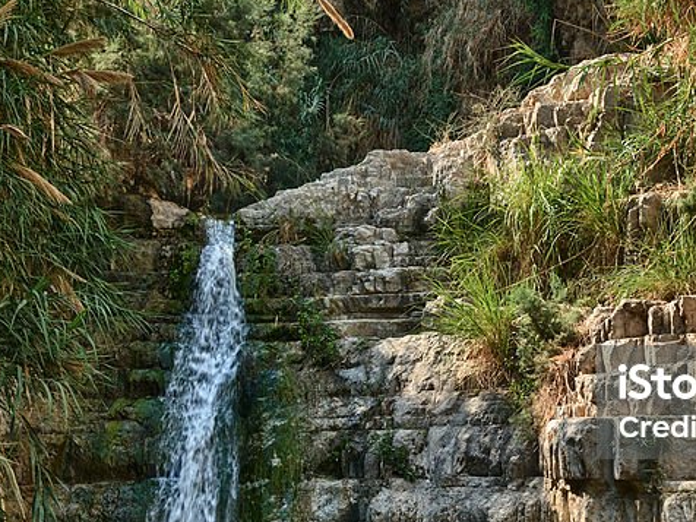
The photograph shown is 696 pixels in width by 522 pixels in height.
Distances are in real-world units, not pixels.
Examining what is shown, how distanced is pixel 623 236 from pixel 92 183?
3597 mm

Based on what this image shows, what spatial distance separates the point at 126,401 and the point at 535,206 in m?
3.34

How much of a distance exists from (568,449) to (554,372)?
2.39ft

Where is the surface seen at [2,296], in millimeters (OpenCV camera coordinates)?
(-1593, 160, 5690)

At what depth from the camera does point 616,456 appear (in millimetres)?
6252

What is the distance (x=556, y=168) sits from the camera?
8546mm

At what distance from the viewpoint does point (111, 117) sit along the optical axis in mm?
10995

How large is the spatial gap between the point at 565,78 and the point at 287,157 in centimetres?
522

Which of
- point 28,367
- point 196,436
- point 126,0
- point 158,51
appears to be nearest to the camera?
point 28,367

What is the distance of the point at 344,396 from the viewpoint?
852cm

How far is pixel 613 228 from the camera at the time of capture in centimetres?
809

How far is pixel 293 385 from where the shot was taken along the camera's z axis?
8.77m

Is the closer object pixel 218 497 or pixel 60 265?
pixel 60 265

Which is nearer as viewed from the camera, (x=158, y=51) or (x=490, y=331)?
(x=490, y=331)

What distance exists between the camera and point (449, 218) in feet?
31.0

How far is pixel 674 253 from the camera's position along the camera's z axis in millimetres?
7528

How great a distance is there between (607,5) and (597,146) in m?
3.39

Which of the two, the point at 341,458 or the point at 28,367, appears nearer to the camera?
the point at 28,367

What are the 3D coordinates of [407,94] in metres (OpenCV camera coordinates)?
(0.77, -2.15, 15.37)

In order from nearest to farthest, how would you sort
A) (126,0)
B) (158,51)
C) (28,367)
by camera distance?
(28,367), (126,0), (158,51)

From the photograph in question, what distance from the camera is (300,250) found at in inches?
389

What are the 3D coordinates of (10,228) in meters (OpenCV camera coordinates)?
(-1.53, -0.15, 5.60)

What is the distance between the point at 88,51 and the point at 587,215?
148 inches
